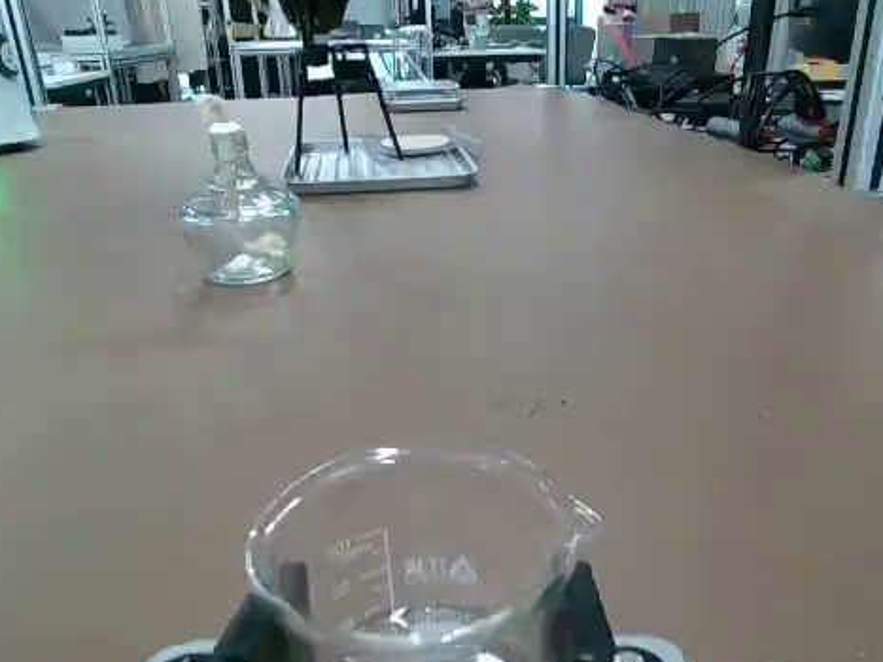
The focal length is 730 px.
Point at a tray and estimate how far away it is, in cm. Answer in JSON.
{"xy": [333, 171], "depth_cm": 76.5}
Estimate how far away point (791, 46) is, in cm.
136.8
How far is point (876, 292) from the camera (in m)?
0.440
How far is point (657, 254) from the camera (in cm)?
51.4
